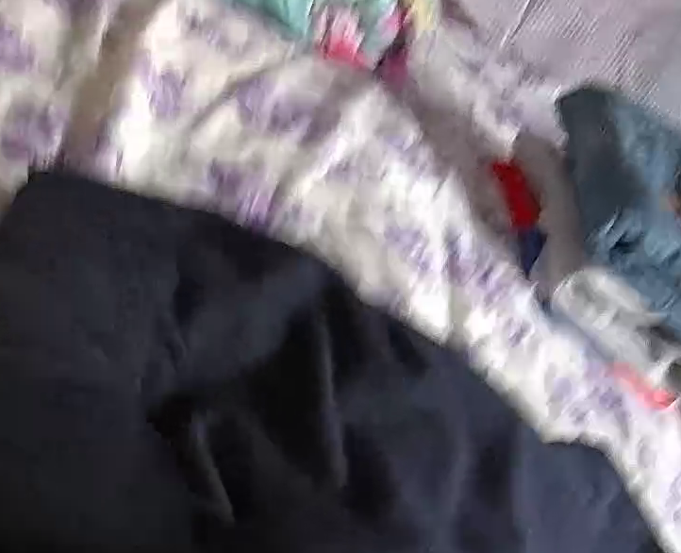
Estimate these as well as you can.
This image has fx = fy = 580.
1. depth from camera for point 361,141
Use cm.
approximately 36.0 centimeters
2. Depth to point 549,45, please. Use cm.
approximately 80.7 centimeters
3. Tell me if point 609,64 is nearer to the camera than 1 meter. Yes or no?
yes
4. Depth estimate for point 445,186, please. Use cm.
approximately 41.7 centimeters
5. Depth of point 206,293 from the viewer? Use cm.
approximately 14.9 centimeters
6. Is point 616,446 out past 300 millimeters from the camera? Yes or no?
yes
